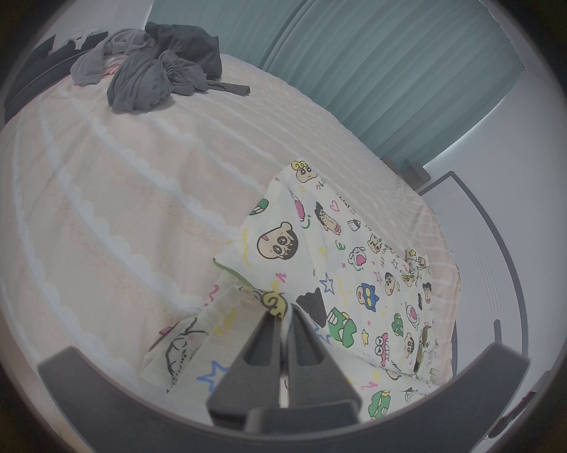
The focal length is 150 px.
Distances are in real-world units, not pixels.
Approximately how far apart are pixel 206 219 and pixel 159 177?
0.07m

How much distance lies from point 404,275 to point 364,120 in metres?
1.38

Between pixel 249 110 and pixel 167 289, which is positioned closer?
pixel 167 289

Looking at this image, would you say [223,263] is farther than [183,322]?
Yes

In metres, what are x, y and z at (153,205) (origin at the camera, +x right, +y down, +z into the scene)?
(-0.124, -0.020, 0.118)

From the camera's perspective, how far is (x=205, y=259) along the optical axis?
0.12m

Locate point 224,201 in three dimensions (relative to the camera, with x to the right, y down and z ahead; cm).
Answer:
(-6.5, -2.8, 16.3)

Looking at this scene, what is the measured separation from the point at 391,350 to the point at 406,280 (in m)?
0.19

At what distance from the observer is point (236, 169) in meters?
0.20

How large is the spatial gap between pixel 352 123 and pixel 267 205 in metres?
1.45

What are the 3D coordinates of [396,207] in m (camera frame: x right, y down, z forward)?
(0.483, -0.083, 0.559)

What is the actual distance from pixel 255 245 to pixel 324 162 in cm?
29.8

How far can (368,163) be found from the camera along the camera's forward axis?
0.65 metres

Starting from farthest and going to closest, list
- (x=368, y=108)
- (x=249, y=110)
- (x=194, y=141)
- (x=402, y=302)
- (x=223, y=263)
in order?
1. (x=368, y=108)
2. (x=249, y=110)
3. (x=402, y=302)
4. (x=194, y=141)
5. (x=223, y=263)

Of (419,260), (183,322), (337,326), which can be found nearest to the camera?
(183,322)

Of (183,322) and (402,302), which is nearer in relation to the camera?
(183,322)

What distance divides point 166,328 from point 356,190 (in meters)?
0.44

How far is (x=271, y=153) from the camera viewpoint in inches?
10.04

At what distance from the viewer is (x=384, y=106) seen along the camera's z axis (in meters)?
0.92

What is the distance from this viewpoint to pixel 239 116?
272 millimetres

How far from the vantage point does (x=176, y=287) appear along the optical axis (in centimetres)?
10.2

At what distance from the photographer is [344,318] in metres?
0.16

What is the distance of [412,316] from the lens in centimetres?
24.1
